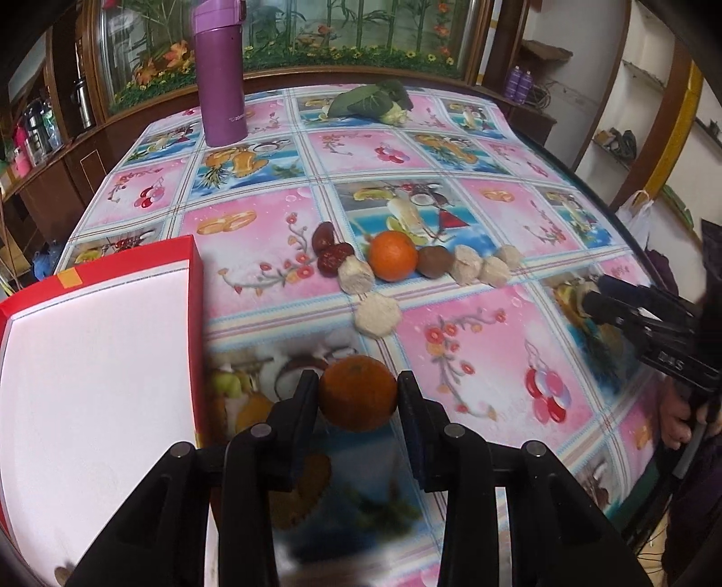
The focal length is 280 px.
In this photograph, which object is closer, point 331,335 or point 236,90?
point 331,335

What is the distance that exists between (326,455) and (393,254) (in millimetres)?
122

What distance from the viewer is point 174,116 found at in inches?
14.22

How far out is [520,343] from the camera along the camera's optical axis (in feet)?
0.56

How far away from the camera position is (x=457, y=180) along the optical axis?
28.5cm

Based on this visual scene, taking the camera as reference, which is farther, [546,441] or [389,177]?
[389,177]

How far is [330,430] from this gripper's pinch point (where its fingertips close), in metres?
0.03

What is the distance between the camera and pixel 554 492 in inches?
1.78

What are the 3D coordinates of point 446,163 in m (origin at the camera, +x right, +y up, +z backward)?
(0.114, 0.182, -0.311)

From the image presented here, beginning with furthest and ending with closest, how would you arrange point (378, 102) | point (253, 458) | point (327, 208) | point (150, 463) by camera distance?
point (378, 102) > point (327, 208) > point (150, 463) > point (253, 458)

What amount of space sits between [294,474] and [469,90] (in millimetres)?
1603

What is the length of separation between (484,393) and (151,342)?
0.21 meters

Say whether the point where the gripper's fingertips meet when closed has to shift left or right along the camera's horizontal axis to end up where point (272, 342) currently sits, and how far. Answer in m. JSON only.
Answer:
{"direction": "left", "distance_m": 0.049}

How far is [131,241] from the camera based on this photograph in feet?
0.64

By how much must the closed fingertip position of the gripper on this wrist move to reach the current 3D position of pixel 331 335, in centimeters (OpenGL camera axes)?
(-1.5, 1.7, -3.2)

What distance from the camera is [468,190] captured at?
10.82 inches

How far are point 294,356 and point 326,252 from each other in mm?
70

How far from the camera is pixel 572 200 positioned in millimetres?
329

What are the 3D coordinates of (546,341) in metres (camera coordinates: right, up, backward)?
(0.141, -0.027, -0.173)

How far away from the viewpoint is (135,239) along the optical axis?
0.642ft

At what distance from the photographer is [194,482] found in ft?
0.18

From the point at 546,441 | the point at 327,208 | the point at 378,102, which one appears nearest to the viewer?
the point at 546,441

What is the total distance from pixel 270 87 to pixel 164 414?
1241mm

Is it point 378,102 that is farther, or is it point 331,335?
point 378,102

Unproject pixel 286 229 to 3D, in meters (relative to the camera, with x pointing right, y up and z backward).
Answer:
(-0.057, 0.061, -0.211)

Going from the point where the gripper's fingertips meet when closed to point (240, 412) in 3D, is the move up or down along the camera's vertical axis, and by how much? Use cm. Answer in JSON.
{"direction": "down", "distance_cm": 2.2}

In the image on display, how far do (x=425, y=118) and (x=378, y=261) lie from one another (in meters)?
0.42
